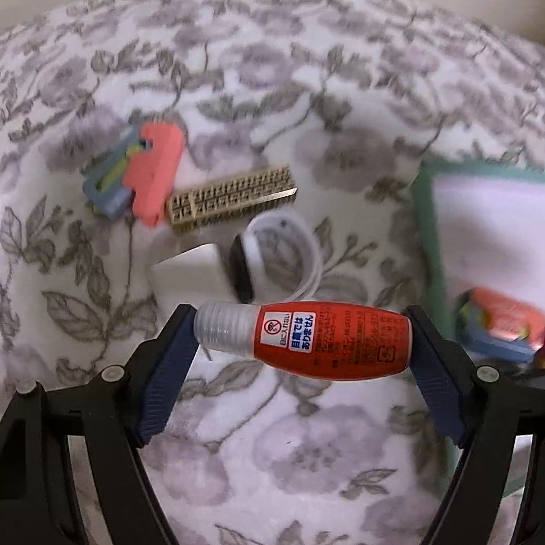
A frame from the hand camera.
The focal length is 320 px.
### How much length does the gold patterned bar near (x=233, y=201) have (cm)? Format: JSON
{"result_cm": 8.2}

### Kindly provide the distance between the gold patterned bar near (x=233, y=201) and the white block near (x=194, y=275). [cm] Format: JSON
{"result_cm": 5.4}

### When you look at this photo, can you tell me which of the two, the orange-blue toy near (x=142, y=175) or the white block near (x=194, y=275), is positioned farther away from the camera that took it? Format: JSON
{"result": "orange-blue toy"}

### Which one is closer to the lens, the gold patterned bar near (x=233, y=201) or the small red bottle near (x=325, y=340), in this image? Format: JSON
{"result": "small red bottle"}

